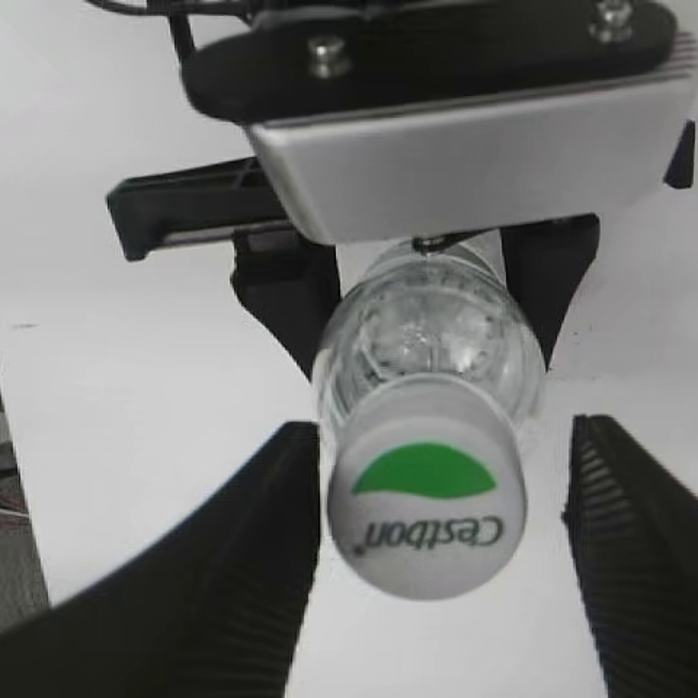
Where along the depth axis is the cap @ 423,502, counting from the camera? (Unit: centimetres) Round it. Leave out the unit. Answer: 11
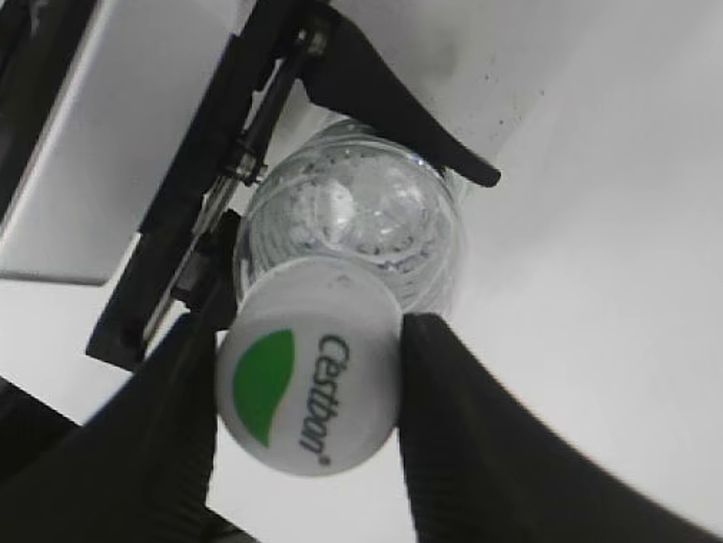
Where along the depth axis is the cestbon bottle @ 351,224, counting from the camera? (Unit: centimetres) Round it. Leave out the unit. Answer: 17
